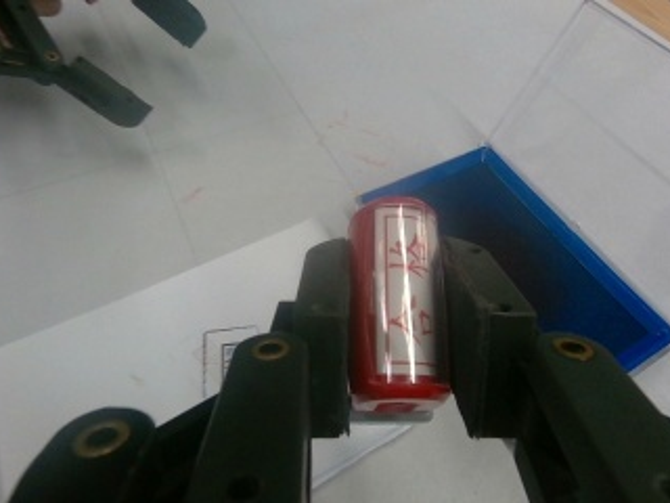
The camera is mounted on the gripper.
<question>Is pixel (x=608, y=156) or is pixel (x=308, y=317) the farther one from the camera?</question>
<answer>pixel (x=608, y=156)</answer>
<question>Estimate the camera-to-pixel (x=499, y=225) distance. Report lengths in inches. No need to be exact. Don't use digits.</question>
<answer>nine inches</answer>
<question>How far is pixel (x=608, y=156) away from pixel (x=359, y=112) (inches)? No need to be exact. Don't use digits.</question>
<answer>six inches</answer>
